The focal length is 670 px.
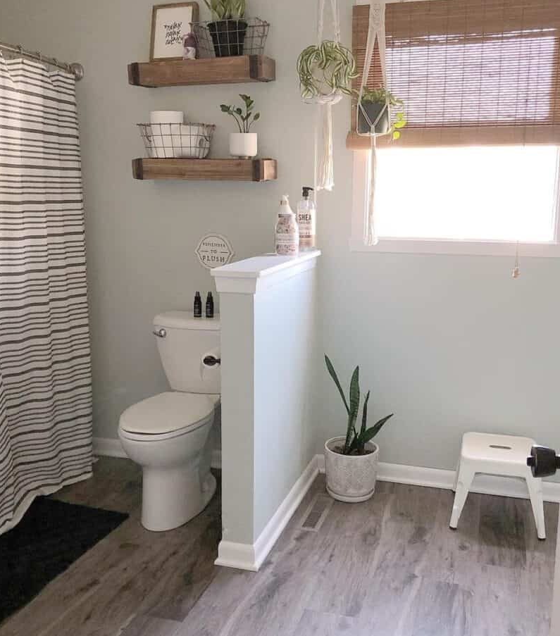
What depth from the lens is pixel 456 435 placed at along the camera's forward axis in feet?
9.95

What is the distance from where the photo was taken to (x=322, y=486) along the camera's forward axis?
10.1ft

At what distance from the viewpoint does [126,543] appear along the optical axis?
258 cm

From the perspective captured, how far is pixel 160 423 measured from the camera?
103 inches

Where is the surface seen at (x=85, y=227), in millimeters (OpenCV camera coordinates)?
(-951, -445, 3302)

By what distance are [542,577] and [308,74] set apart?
6.73 feet

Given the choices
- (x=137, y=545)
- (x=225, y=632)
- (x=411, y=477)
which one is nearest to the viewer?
(x=225, y=632)

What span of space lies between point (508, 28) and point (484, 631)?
219 centimetres

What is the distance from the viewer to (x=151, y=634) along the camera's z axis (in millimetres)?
2075

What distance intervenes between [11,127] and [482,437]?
2.32 m

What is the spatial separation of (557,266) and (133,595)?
6.75 feet

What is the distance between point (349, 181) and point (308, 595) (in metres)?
1.69

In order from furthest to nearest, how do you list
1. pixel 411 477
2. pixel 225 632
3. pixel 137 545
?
pixel 411 477 > pixel 137 545 > pixel 225 632

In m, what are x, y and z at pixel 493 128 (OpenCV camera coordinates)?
(0.87, -0.77, 2.70)

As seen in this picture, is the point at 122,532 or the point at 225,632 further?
the point at 122,532

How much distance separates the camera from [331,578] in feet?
7.82

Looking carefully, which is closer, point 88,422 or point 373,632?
point 373,632

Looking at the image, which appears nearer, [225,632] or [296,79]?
[225,632]

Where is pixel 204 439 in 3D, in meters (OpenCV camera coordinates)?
(-0.31, 0.49, 2.76)

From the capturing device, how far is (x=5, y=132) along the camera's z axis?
2.65m

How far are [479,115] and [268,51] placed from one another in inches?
37.5

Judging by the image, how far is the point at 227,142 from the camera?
9.94ft

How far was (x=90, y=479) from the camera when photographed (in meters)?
3.15
